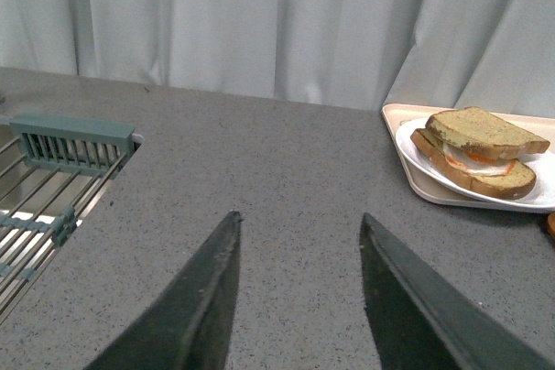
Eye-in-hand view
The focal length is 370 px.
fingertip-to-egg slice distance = 439 mm
